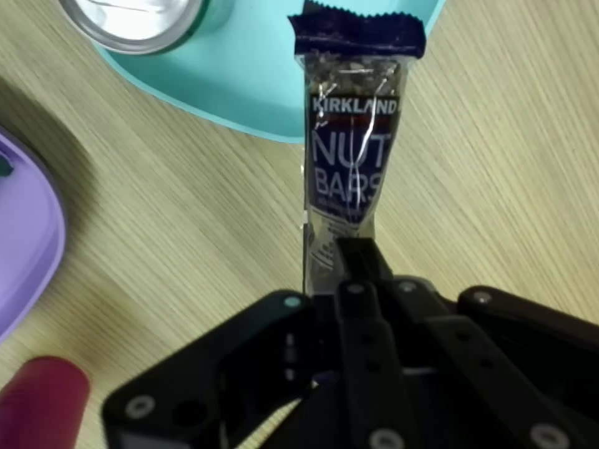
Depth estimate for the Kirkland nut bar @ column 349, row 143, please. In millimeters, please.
149
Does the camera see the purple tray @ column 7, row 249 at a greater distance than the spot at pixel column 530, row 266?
No.
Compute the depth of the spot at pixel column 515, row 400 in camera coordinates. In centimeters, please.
7.9
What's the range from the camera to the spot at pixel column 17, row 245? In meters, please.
0.300
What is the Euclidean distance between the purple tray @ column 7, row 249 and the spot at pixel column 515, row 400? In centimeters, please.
32.4
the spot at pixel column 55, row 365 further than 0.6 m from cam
No.
